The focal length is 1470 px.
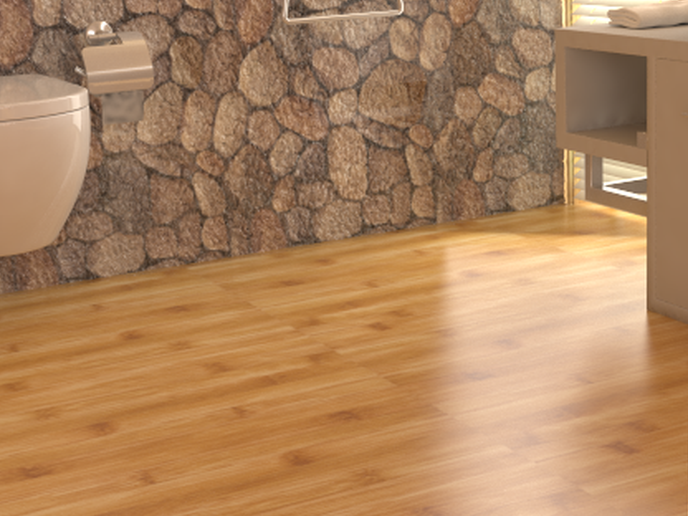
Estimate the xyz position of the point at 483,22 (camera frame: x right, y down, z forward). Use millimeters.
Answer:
(371, -625, 3888)

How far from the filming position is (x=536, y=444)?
236cm

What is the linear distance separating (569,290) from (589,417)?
82 cm

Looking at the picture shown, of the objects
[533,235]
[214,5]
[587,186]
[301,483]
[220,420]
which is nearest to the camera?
[301,483]

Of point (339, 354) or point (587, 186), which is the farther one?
point (587, 186)

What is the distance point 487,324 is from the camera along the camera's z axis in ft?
9.94

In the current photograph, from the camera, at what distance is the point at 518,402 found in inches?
101

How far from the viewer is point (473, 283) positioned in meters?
3.36

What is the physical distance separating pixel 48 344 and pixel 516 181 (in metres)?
1.51

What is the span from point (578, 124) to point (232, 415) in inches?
45.2

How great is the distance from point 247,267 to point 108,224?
35 centimetres

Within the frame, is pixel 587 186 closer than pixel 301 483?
No

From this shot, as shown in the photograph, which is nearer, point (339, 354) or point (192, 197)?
point (339, 354)

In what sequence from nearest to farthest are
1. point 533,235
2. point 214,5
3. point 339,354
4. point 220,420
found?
point 220,420 → point 339,354 → point 214,5 → point 533,235

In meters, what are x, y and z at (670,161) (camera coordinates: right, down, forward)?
(0.66, -0.19, 2.93)

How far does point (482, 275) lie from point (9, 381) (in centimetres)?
115

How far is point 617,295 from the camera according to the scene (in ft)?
10.5

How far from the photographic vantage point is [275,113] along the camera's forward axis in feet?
12.0

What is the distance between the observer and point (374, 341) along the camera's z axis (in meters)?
2.96

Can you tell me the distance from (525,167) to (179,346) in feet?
4.60

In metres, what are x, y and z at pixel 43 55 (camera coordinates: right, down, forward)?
(-0.69, -0.46, 3.38)

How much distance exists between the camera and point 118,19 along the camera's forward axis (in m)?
3.44

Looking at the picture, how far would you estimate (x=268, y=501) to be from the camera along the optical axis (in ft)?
7.20
